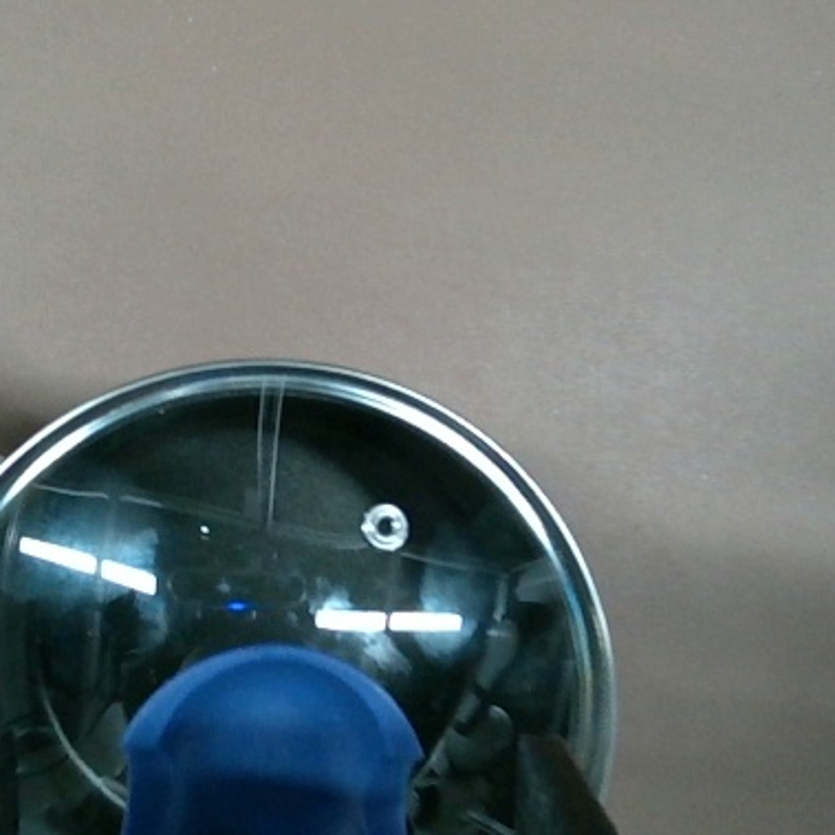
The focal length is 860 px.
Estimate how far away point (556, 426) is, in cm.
29.5
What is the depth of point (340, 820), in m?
0.16
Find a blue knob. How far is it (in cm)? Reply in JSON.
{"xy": [274, 807], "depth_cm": 15.9}
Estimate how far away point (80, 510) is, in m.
0.20
